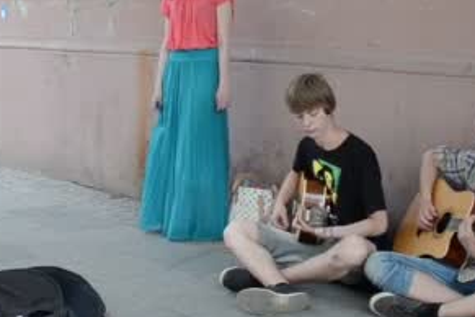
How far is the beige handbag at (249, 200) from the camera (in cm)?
504.3
